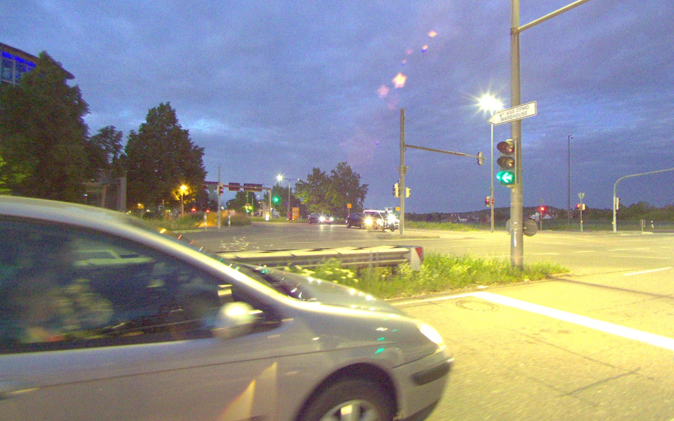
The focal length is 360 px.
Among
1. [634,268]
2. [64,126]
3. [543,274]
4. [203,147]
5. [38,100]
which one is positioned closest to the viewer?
[543,274]

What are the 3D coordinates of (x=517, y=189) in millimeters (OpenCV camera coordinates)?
(4719, -514, 9348)

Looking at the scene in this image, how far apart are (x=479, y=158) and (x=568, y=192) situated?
29859 millimetres

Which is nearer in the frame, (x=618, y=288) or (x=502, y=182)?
(x=618, y=288)

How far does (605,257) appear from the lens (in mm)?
13757

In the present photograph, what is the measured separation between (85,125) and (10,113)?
14.4 feet

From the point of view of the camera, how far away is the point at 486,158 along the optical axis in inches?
1106

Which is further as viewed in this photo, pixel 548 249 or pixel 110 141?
pixel 110 141

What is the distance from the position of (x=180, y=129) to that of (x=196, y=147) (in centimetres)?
385

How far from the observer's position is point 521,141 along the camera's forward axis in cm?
944

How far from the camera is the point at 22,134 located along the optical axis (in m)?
26.8

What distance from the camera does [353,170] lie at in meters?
71.2

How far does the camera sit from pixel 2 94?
76.1ft

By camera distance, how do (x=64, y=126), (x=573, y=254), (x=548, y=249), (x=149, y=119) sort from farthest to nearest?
(x=149, y=119)
(x=64, y=126)
(x=548, y=249)
(x=573, y=254)

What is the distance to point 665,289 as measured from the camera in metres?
7.62

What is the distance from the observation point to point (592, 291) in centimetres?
720

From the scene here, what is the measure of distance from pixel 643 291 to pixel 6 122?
34414mm

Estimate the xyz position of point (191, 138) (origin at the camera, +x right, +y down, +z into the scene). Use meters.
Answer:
(-16.26, -7.74, 40.79)

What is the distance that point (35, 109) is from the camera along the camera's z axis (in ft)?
82.7

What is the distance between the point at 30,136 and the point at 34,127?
658 millimetres

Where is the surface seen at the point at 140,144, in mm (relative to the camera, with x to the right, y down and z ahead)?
(-21038, -6789, 39170)

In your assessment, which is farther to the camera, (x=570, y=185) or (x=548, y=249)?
(x=570, y=185)

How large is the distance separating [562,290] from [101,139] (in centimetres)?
3240
